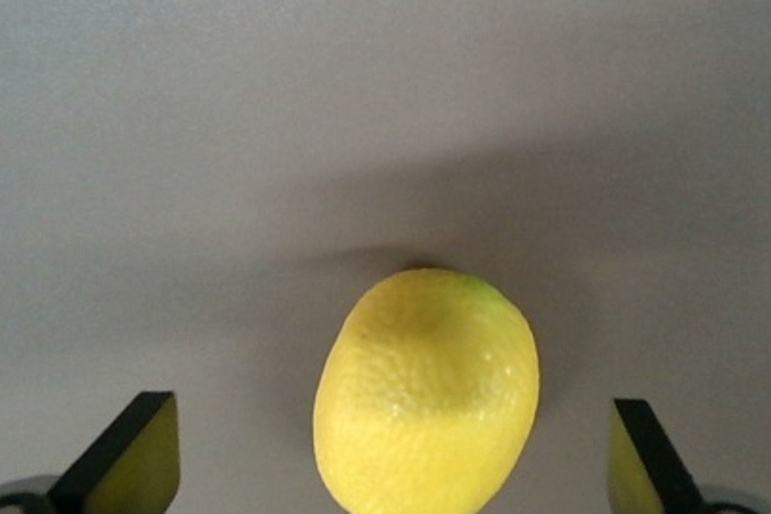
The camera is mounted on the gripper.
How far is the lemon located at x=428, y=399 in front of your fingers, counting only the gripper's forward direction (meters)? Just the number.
0.021
